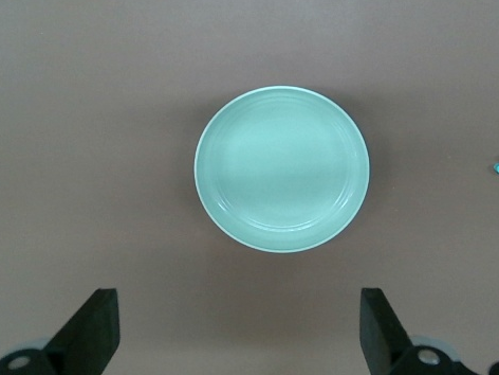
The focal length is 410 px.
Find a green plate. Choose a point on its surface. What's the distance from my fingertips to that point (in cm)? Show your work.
Where the fingertips would meet: pixel (240, 297), depth ≈ 16.4 cm
Green plate: pixel (282, 158), depth ≈ 48.0 cm
Ahead = object depth - fingertip depth = 48.0 - 16.4 = 31.6 cm
Right of the fingertips ≈ 2.9 cm
Down from the fingertips ≈ -4.4 cm
Distance = √(ahead² + right² + down²) = √(31.6² + 2.9² + (-4.4)²) = 32.0 cm
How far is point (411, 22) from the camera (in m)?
0.44
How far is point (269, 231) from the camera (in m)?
0.50
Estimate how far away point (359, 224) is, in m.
0.50
